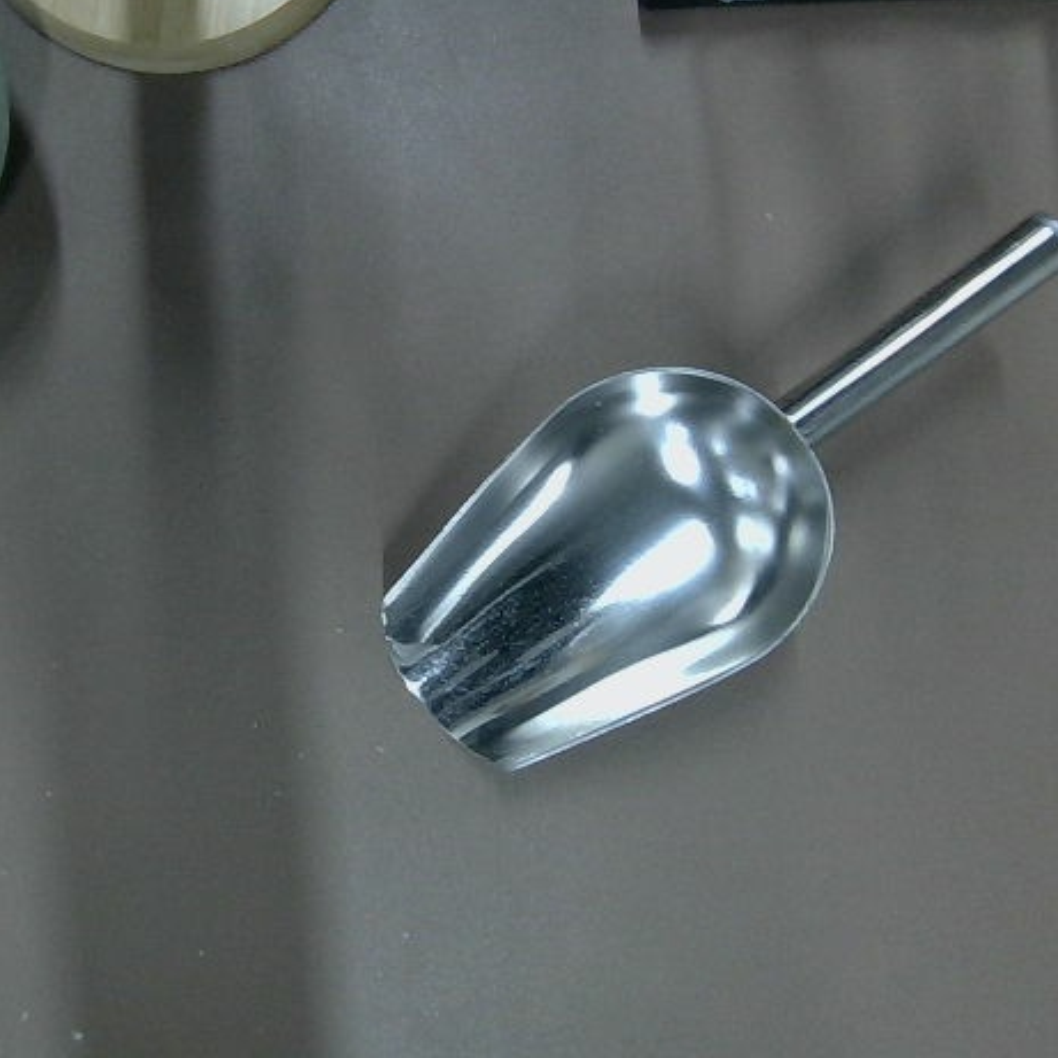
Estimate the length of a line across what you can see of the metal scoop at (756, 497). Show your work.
Real size ~ 7.9 cm
Edges: (691, 369), (810, 605)
Size in the image = sqrt((810 - 691)**2 + (605 - 369)**2) = 264 px
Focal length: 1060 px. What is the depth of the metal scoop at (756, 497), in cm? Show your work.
Depth = focal length * real size / size in the image = 1060 * 7.9 / 264 = 31.7 cm
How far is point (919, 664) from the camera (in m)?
0.356
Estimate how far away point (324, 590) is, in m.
0.363
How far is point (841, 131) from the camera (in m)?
0.361
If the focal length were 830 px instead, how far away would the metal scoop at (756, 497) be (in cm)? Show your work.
Depth = focal length * real size / size in the image = 830 * 7.9 / 264 = 24.8 cm
